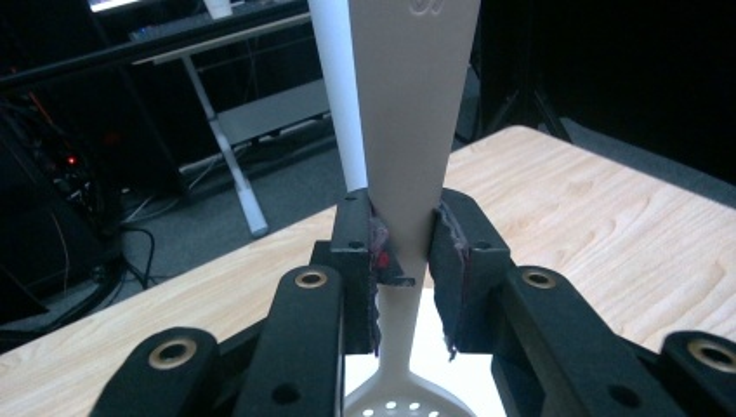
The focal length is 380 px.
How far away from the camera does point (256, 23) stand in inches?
37.76

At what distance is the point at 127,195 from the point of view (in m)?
1.82

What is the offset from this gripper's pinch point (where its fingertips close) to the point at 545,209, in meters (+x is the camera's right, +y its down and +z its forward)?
(0.209, -0.001, 0.350)

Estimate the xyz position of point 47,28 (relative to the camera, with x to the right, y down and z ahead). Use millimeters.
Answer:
(-1018, -573, 1190)

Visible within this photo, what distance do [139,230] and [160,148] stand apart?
383 millimetres

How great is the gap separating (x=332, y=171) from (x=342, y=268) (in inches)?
68.01

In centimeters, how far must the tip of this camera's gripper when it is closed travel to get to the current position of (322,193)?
155.8

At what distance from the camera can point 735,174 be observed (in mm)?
1168

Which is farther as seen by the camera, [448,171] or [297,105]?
[297,105]

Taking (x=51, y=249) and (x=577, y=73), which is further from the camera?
(x=577, y=73)

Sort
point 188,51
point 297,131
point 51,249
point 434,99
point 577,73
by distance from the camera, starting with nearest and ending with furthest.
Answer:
point 434,99
point 188,51
point 51,249
point 577,73
point 297,131

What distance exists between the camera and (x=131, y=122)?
146.7 centimetres

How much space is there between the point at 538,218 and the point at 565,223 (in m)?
0.03

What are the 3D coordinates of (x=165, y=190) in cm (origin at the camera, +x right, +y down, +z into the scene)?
(-90.4, -8.3, 167.6)

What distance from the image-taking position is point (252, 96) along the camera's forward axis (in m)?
1.69

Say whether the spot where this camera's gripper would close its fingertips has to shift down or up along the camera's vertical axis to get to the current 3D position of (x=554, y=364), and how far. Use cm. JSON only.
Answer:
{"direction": "down", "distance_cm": 2.1}

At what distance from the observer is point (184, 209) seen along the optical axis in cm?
172.0

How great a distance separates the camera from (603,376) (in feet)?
0.17

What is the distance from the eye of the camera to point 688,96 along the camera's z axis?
1.17 m

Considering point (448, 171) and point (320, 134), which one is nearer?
point (448, 171)

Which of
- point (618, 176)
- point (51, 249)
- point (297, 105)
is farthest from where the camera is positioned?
point (297, 105)

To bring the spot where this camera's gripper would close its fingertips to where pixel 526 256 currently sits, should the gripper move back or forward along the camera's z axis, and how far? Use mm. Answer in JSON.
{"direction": "forward", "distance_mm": 298}

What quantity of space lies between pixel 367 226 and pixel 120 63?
1.00 metres

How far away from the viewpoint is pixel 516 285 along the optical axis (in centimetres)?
7.1

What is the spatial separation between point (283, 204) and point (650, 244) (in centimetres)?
141.1

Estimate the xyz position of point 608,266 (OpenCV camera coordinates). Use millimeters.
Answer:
(243, 58, 379)

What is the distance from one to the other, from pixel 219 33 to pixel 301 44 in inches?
32.29
